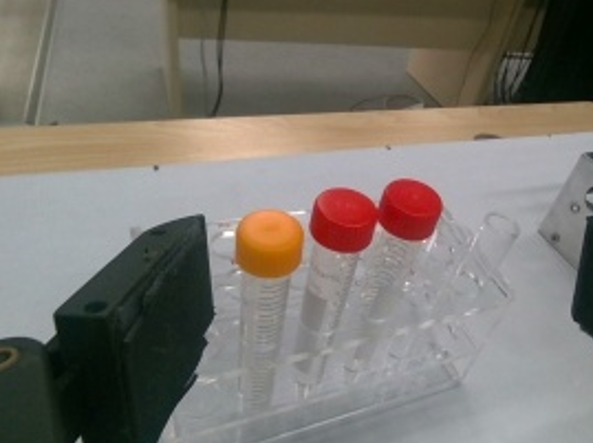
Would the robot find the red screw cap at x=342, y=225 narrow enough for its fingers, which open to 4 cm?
Yes

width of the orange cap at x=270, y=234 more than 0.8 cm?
Yes

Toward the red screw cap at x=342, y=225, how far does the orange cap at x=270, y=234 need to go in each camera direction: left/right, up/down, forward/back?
Right: 2.2 cm, up: 0.3 cm, forward: 0.2 cm

